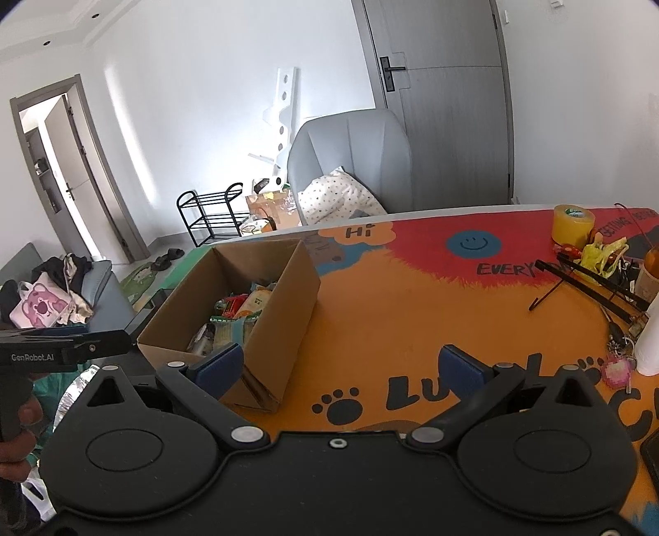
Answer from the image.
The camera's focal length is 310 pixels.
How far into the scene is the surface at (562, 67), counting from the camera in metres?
0.77 m
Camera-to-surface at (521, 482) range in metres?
0.04 m
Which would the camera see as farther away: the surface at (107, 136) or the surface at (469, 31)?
the surface at (107, 136)
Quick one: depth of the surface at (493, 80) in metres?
1.46 m
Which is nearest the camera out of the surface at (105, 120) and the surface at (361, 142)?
the surface at (361, 142)
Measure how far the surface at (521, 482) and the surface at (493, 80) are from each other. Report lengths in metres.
2.09 m
